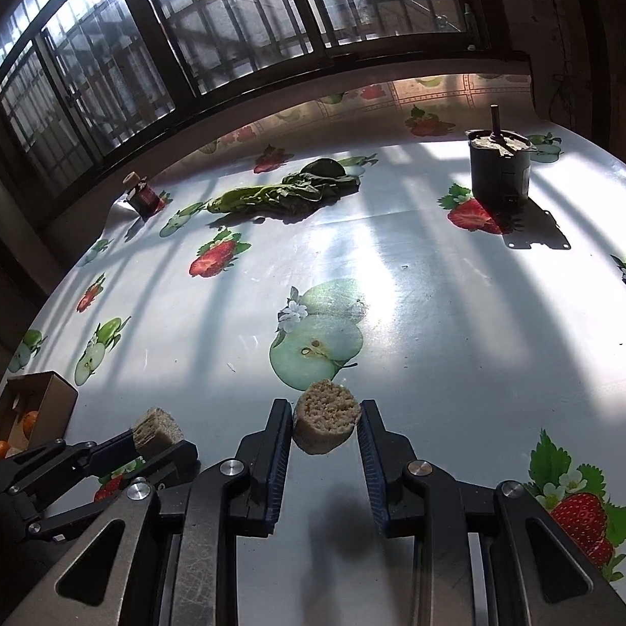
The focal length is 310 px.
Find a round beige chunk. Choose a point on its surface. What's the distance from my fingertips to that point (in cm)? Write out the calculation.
Where the fingertips would meet: at (323, 412), depth ≈ 12.9 cm
Round beige chunk: at (326, 410), depth ≈ 11.0 cm
Ahead = object depth - fingertip depth = 11.0 - 12.9 = -1.9 cm
Right of the fingertips ≈ 0.1 cm
Down from the fingertips ≈ -0.6 cm
Straight-line distance = √(ahead² + right² + down²) = √((-1.9)² + 0.1² + (-0.6)²) = 2.0 cm
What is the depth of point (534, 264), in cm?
18.1
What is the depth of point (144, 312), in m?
0.291
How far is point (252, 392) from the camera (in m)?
0.187
